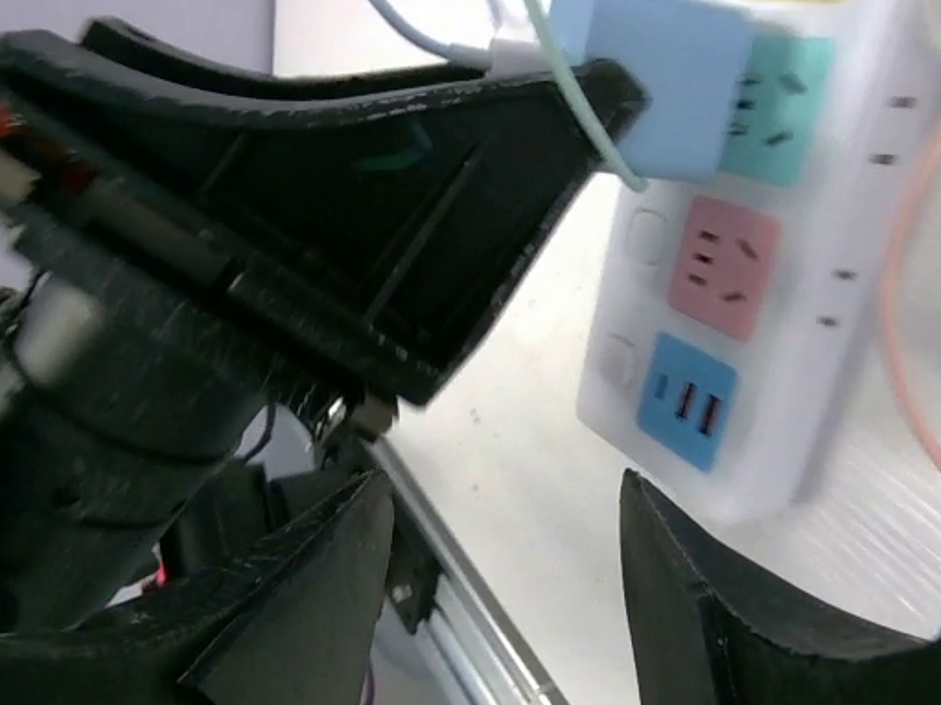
As a diptych made by cutting this image in two, which panel omits the blue plug at (684, 45), right or left?
[A] left
[B] right

[A] left

Reading the picture as a north-up map, is the white power strip at (737, 286) further south than the blue plug at (684, 45)?
[A] yes
[B] no

[A] yes

Would it be wrong to say the gripper is to the right of the white power strip at (737, 286) in the wrist camera image?
[A] no
[B] yes

[B] yes

Which of the blue plug at (684, 45) or the white power strip at (737, 286) sits with a smaller gap to the image's lower border?
[A] the white power strip
[B] the blue plug

[A] the white power strip

